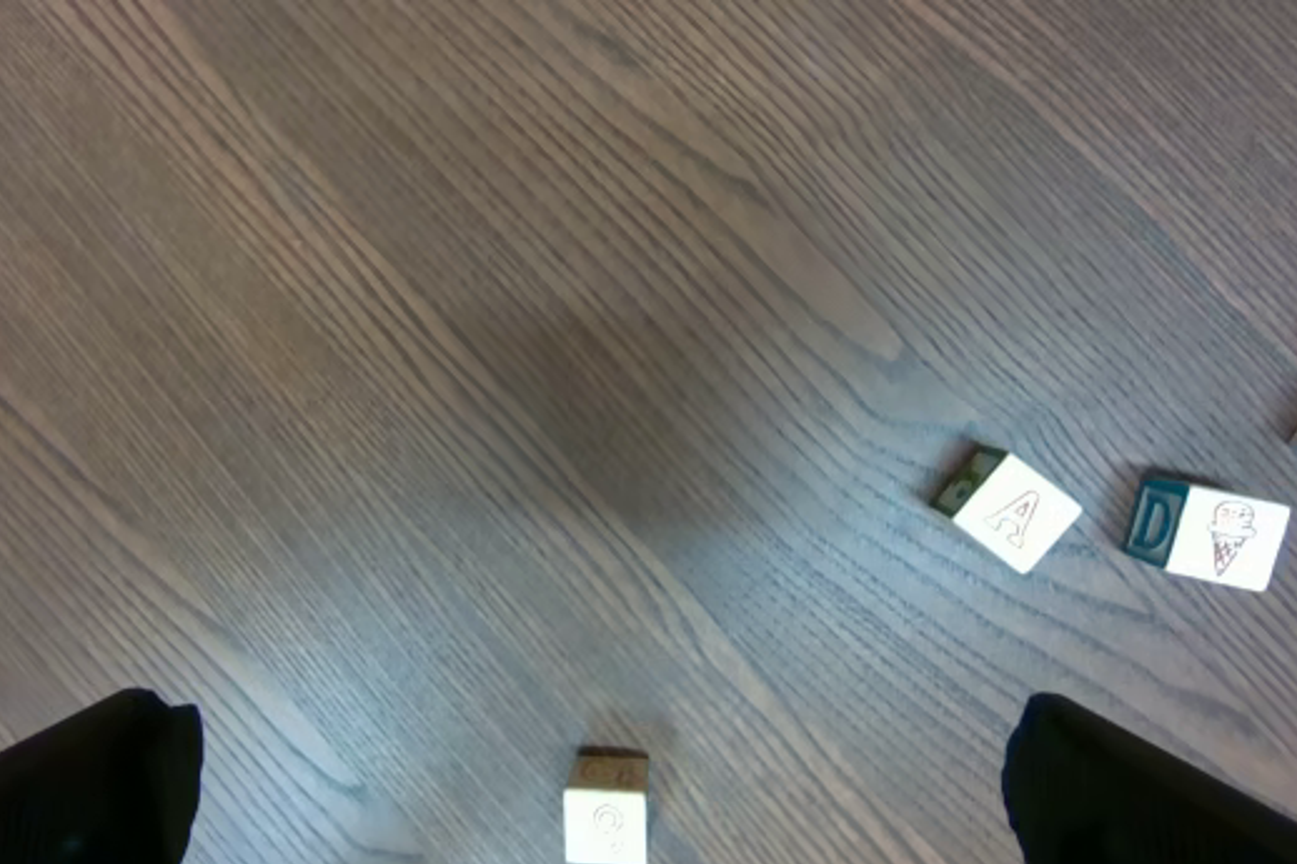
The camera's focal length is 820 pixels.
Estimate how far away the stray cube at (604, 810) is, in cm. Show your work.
True size ≈ 3.0 cm
Edge pixels: (564, 810), (644, 810)
Apparent size = 644 − 564 = 80 px
Depth = focal length × true size / apparent size = 820 × 3.0 / 80 = 30.8 cm
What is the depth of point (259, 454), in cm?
34.0
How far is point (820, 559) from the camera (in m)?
0.309
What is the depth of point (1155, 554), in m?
0.270
